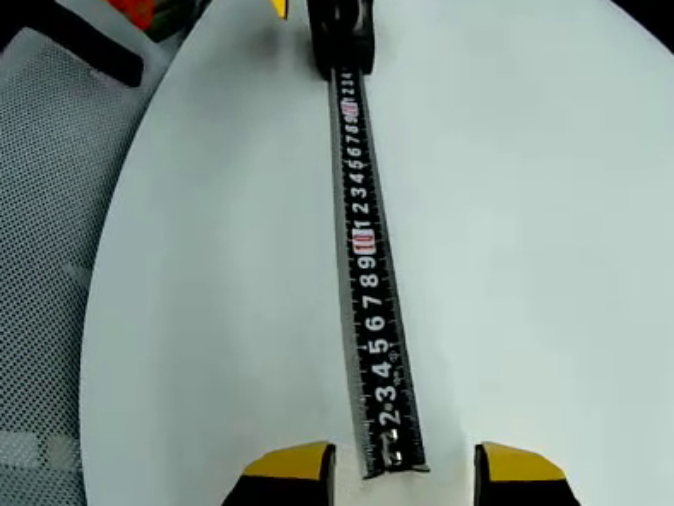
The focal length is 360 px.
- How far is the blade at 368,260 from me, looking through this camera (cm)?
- About 17.0 centimetres.
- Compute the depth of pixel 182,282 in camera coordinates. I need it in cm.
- Roughly 18.8 centimetres.
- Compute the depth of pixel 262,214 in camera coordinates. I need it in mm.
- Approximately 198 millimetres.
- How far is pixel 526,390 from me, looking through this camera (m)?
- The camera is 0.133 metres from pixel 526,390.
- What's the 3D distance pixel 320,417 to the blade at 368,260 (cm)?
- It comes to 7.5 centimetres.
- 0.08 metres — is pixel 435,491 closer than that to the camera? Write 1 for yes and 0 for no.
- 0
